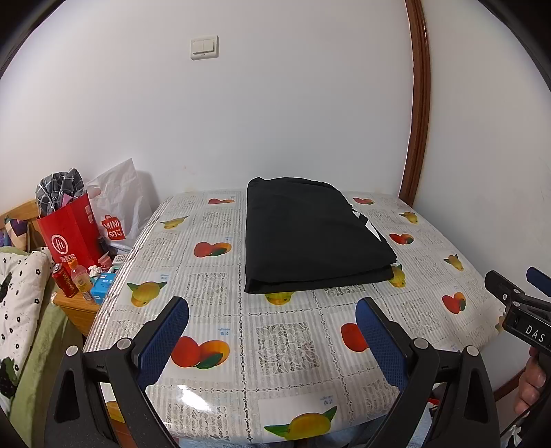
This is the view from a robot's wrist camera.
Quick one: depth of the spot at (x=340, y=235)? Use a full sentence.
Answer:
The photo places the spot at (x=340, y=235) at a depth of 40.8 centimetres.
What's the depth of the spot at (x=269, y=107) in this frame? Use a full sentence.
Answer:
The depth of the spot at (x=269, y=107) is 56.3 centimetres.
Find the depth of the spot at (x=338, y=312). Use a full sentence.
Answer:
The estimated depth of the spot at (x=338, y=312) from the camera is 30.4 centimetres.
What's the camera depth reading for the spot at (x=151, y=290)? Use a full sentence.
Answer:
The distance between the lens and the spot at (x=151, y=290) is 32.7 centimetres.
How far from the camera would you say the spot at (x=165, y=379) is? Use a full sentence.
Answer:
The camera is separated from the spot at (x=165, y=379) by 19.9 centimetres.
